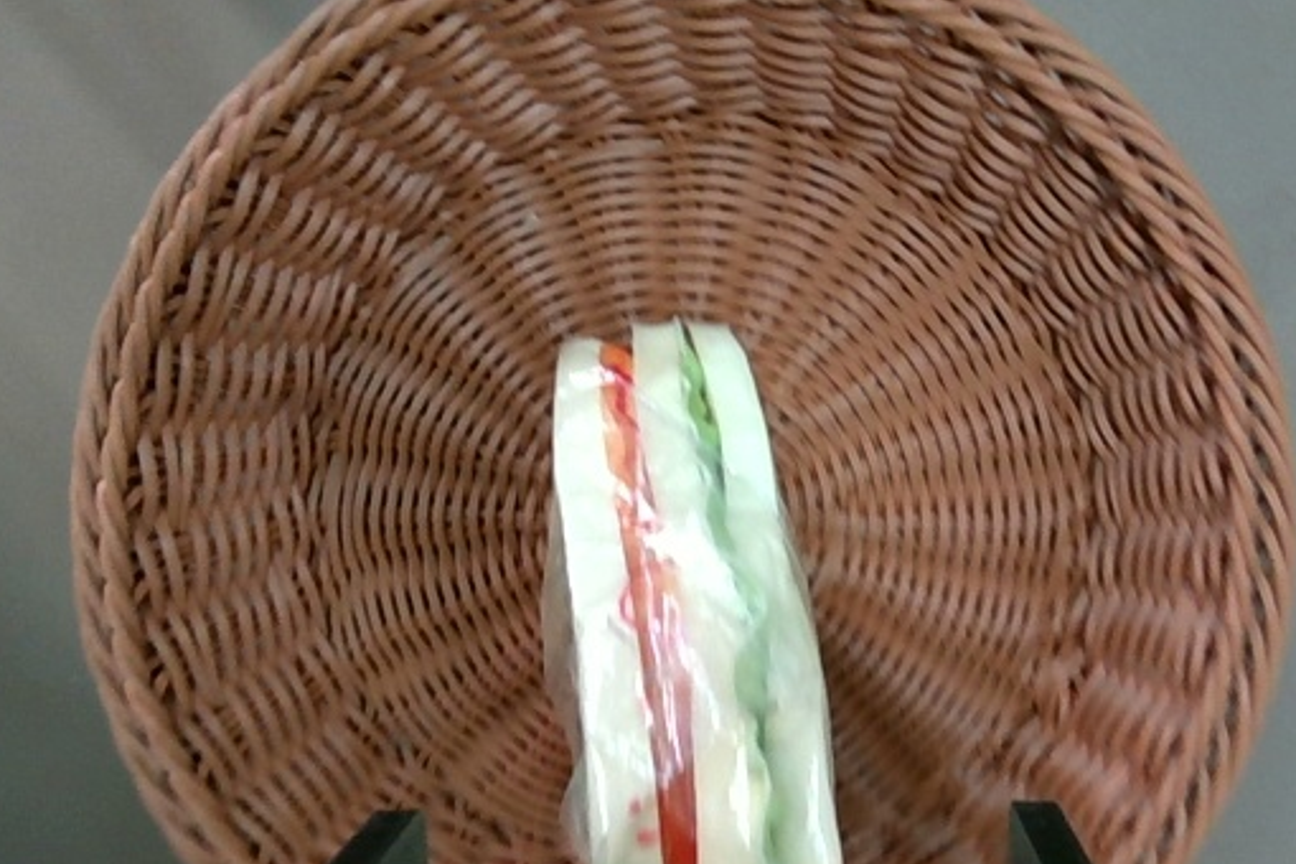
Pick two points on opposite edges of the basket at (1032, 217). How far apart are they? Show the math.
True size ≈ 29.0 cm
Opposite edges: (72, 476), (1292, 476)
Apparent size = 1292 - 72 = 1220 px
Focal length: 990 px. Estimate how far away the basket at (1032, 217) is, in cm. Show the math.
Distance = focal length · true size / apparent size = 990 · 29.0 / 1220 = 23.5 cm
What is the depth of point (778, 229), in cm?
26.9
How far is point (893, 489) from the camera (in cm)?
27.6
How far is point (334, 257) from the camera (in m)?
0.26
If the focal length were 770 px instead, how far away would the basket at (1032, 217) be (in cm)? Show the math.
Distance = focal length · true size / apparent size = 770 · 29.0 / 1220 = 18.3 cm
